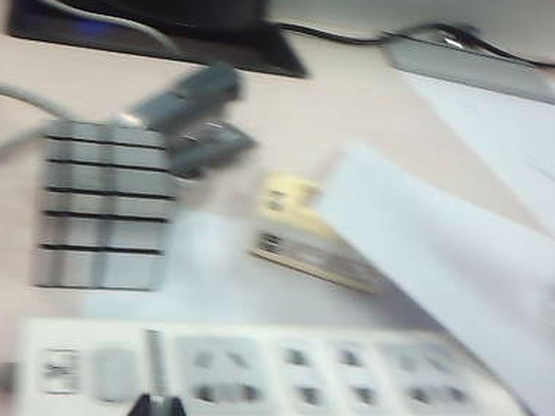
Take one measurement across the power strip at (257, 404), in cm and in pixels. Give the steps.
Physical size: about 19.4 cm
Edge pixels: (16, 404), (516, 404)
Apparent size = 516 - 16 = 500 px
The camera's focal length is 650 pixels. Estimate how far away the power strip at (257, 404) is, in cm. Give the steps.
Distance from the camera = focal length * physical size / apparent size = 650 * 19.4 / 500 = 25.2 cm
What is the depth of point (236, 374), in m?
0.246
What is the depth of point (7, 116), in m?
0.421
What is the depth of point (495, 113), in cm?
61.9
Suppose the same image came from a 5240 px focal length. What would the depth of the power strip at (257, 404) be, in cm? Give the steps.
Distance from the camera = focal length * physical size / apparent size = 5240 * 19.4 / 500 = 203.3 cm
